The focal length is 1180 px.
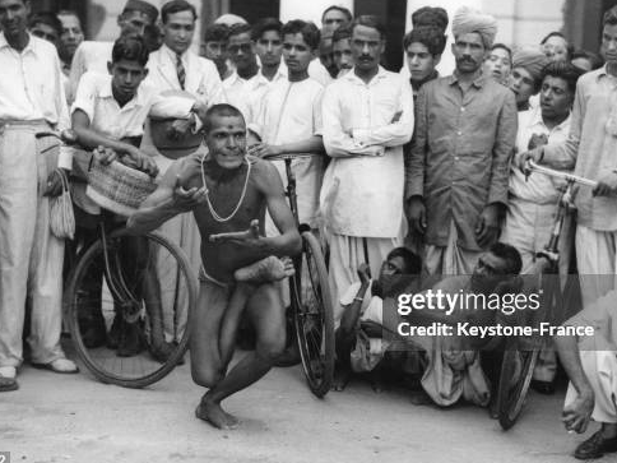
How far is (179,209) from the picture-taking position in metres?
5.69

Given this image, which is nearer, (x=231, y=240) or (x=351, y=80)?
(x=231, y=240)

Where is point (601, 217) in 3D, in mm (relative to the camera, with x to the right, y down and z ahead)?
(1599, -77, 6456)

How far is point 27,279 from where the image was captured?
700cm

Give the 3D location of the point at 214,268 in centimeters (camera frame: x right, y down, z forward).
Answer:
(-47, 19, 593)

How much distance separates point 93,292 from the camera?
24.0ft

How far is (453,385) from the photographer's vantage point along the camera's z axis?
644cm

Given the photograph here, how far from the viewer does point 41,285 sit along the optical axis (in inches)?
274

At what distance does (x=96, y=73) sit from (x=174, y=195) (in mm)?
1657

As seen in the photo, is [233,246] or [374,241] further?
[374,241]

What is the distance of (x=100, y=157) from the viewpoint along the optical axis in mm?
6433

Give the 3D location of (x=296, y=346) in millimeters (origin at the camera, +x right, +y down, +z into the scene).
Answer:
(-73, 696, 7173)

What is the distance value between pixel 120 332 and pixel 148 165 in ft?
4.24

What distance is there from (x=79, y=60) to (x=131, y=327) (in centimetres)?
183

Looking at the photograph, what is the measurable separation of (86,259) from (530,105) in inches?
117

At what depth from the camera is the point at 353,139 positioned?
22.4 feet

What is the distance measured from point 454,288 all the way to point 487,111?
42.2 inches

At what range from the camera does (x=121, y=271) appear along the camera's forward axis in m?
7.01

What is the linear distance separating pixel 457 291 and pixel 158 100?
2066 mm

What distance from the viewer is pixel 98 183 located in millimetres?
6503
